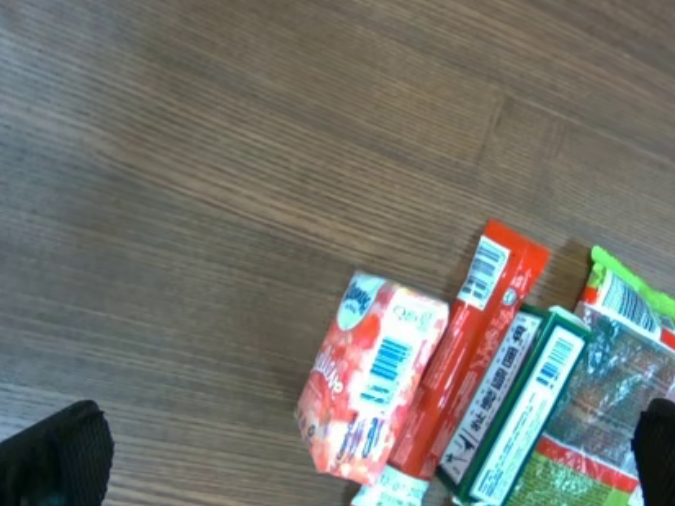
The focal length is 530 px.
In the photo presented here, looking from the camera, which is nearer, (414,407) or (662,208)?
(414,407)

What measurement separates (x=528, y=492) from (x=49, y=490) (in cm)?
22.8

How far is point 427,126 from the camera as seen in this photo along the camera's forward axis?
24.3cm

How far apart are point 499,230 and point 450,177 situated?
0.036 meters

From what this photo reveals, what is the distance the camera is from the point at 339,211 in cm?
23.8

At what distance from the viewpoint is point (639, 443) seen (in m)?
0.092

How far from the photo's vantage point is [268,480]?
9.49 inches

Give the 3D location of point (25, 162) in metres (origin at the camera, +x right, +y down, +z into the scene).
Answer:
(-0.120, -0.035, 0.212)

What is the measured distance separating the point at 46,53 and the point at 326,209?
125 millimetres

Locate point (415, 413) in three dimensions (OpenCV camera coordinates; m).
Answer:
(0.036, 0.074, 0.242)

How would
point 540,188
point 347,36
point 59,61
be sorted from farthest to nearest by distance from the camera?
1. point 540,188
2. point 347,36
3. point 59,61

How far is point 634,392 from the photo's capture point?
252 mm

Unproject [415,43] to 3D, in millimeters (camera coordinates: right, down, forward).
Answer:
(36, -96, 240)

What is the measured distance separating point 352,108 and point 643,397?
200 mm

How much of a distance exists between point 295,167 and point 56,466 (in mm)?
166

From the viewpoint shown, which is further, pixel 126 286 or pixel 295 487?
pixel 295 487

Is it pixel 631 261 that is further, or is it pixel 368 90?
pixel 631 261

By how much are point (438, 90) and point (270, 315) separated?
0.422 feet

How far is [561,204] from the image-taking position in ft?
0.856

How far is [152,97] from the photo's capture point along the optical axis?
8.63 inches

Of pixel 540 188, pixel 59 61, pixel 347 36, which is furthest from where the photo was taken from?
pixel 540 188

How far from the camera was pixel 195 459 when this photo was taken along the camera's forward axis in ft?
0.767

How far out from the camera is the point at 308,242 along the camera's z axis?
0.775 ft
